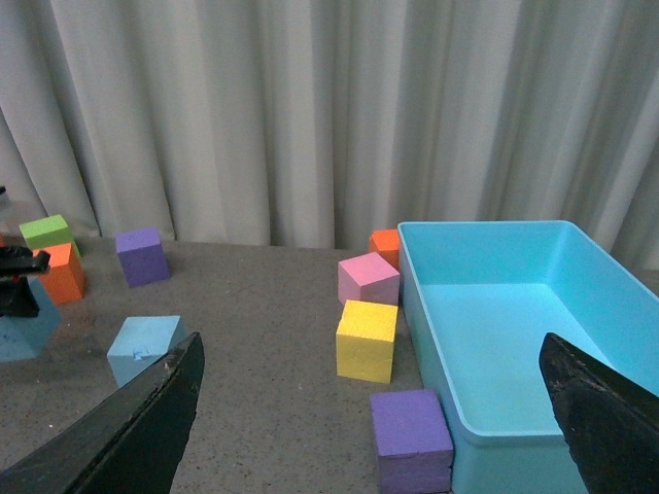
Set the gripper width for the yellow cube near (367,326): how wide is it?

Approx. 59 mm

